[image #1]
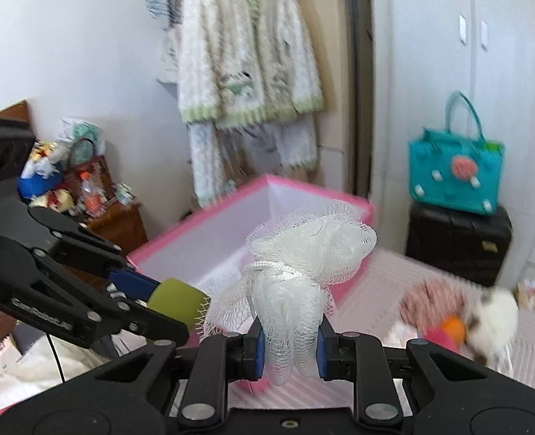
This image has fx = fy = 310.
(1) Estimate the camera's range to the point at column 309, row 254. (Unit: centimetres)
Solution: 13.8 cm
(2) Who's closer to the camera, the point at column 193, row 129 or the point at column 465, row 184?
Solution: the point at column 465, row 184
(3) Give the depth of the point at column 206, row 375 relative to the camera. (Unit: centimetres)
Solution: 7.0 cm
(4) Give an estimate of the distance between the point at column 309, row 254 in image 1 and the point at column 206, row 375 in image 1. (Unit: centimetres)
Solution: 7.9 cm
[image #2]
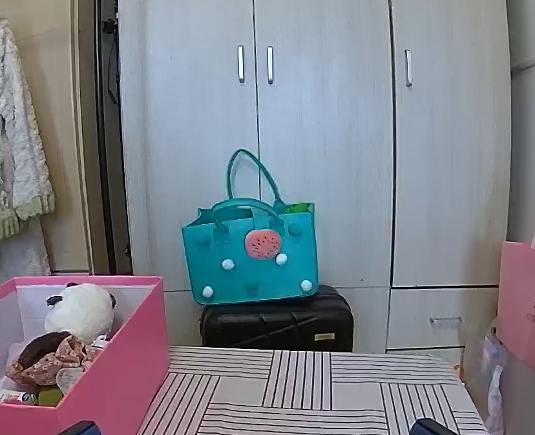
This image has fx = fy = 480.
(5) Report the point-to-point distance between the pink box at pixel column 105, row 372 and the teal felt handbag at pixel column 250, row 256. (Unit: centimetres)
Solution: 75.0 cm
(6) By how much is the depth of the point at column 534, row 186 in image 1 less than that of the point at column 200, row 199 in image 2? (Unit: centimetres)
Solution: 48.0 cm
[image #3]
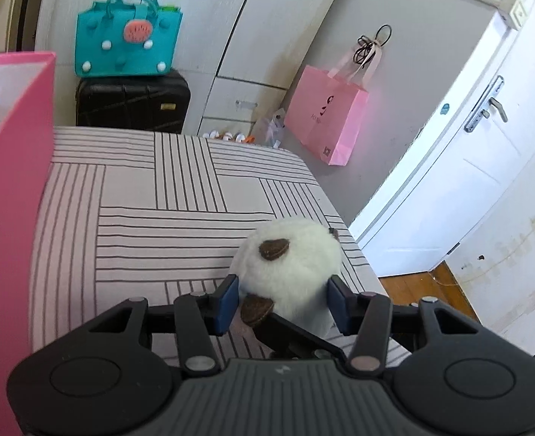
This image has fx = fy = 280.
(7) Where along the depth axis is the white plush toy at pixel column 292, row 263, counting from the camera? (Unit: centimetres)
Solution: 14.7 cm
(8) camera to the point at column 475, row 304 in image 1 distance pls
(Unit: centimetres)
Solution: 31.0 cm
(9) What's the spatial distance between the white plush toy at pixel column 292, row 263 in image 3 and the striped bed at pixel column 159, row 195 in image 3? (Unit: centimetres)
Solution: 17.0 cm
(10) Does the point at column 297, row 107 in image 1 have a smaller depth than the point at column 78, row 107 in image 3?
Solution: no
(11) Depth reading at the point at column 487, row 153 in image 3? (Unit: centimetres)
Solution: 78.9 cm
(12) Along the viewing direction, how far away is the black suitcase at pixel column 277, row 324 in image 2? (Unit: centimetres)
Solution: 106.1 cm
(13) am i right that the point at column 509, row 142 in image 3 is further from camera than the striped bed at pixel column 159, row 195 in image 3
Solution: yes
